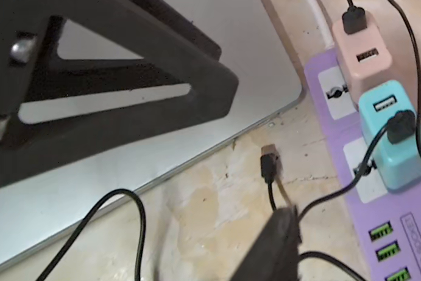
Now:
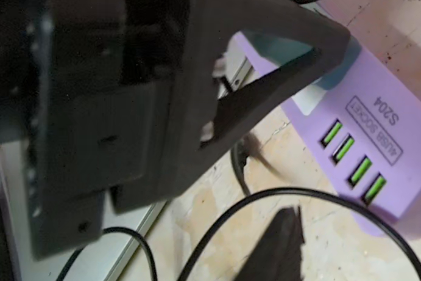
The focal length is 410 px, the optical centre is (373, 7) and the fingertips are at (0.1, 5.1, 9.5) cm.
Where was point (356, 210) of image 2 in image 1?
out of view
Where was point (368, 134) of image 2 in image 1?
[414, 252]
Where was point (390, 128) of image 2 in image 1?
out of view
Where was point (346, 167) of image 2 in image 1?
[388, 269]
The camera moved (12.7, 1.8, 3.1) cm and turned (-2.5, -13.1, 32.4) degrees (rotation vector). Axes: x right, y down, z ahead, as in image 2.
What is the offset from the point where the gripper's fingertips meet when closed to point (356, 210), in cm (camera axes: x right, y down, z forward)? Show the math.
Match in image 1: out of view, so can't triangulate
Depth: about 15.7 cm
Right of the camera: about -0.7 cm
Down from the camera: about 7.2 cm
Offset = (right, down, depth) - fingertips = (-0.7, 7.2, 15.7) - (0.1, 5.1, 9.5) = (-0.8, 2.1, 6.2) cm
Would closing now pinch that exact spot? no
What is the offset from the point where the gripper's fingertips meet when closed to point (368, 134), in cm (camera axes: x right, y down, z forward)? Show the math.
Match in image 1: (414, 252)
Lens distortion: small
With the camera's turn undone = (414, 252) rotated by (2.5, 13.1, -32.4) degrees = (637, 159)
Disparity in x = 637 - 368 = 269 px
Pixels from centre = 637 - 373 = 264 px
Depth = (focal length * move right - pixels from centre * move ahead) / disparity = (410 * 12.7 - 264 * 3.1) / 269 = (5207 - 818.4) / 269 = 4388.6 / 269 = 16.3 cm
Right of the camera: about -0.2 cm
Down from the camera: about 4.7 cm
Offset = (right, down, depth) - fingertips = (-0.2, 4.7, 16.3) - (0.1, 5.1, 9.5) = (-0.3, -0.4, 6.8) cm
Would closing now pinch that exact spot? no
